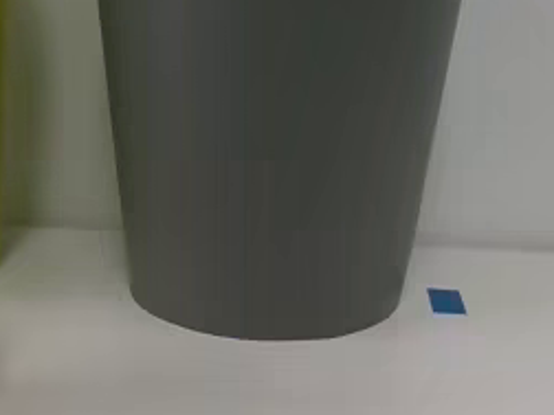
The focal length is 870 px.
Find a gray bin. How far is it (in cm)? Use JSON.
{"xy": [278, 53], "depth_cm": 37.4}
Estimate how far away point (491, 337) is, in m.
0.454
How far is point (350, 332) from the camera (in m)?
0.449
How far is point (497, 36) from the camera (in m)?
0.537
